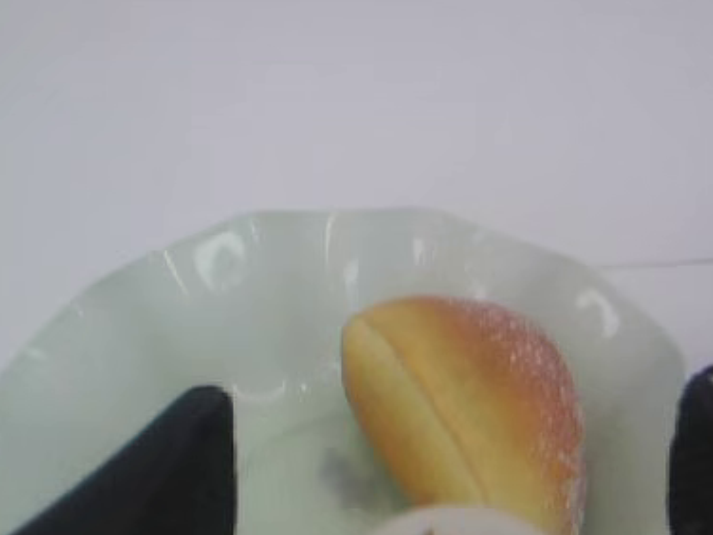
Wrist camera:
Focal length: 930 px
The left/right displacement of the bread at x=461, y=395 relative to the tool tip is 0.5cm to the right.
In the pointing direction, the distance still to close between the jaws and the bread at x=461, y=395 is 14.7cm.
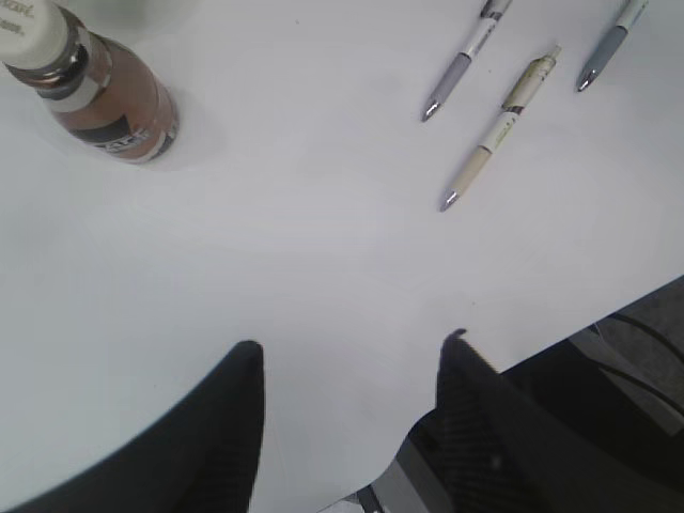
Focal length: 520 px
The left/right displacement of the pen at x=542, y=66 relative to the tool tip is 14.1cm to the right.
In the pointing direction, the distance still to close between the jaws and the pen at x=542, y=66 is 30.3cm.
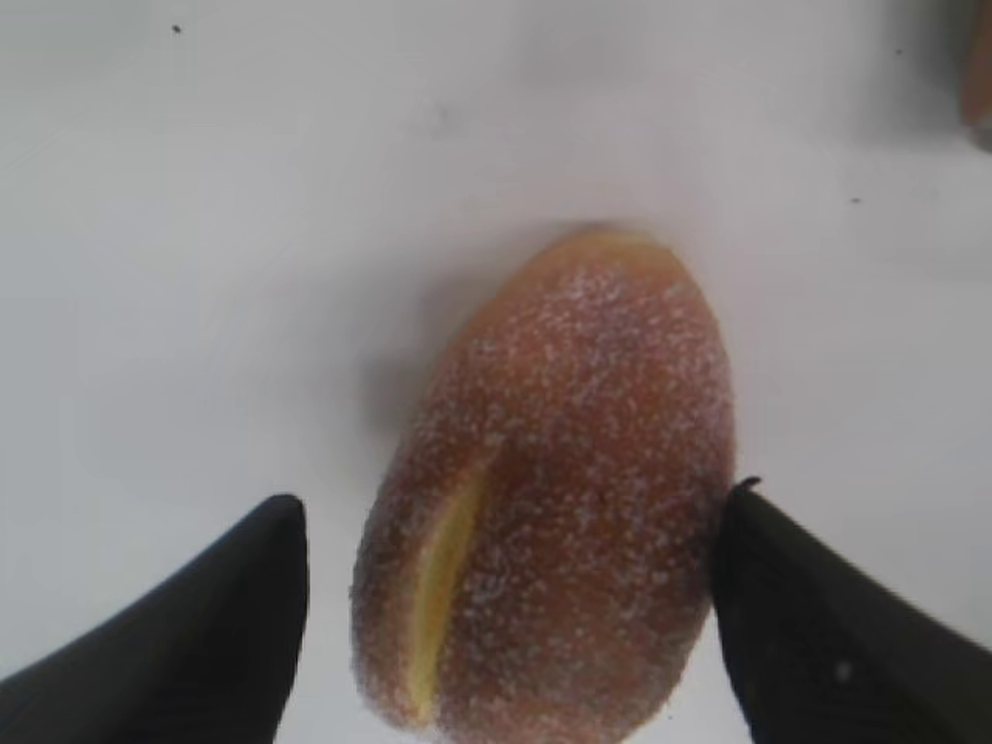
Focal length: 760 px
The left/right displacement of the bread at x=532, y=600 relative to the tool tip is 0.3cm to the right.
